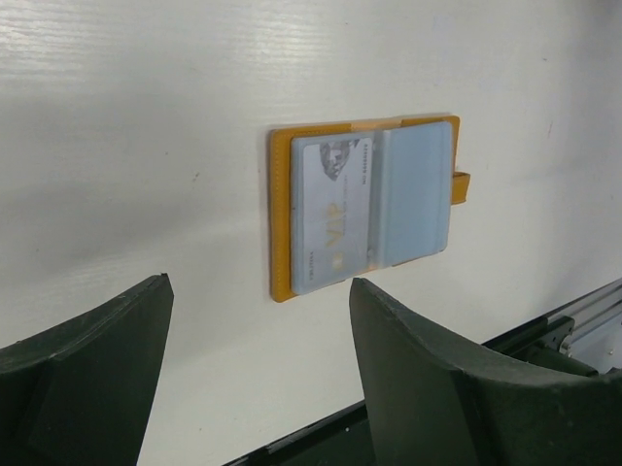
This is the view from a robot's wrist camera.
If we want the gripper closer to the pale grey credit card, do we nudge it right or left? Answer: right
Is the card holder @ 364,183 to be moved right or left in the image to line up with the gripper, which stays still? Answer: left
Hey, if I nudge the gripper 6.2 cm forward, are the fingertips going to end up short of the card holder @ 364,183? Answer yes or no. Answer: Yes
